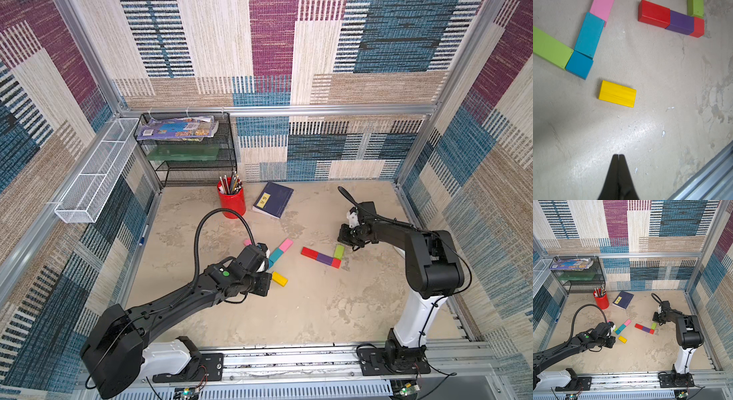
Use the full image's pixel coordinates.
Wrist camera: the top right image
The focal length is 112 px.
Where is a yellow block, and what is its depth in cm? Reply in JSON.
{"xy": [617, 93], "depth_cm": 17.7}
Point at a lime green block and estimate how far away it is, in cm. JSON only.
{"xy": [546, 46], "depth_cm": 14.9}
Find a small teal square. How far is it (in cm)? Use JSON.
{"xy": [579, 65], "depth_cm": 16.0}
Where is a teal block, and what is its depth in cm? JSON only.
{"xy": [590, 34], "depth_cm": 16.8}
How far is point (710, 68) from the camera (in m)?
0.26
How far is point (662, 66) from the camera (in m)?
0.22
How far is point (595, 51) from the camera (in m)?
0.17
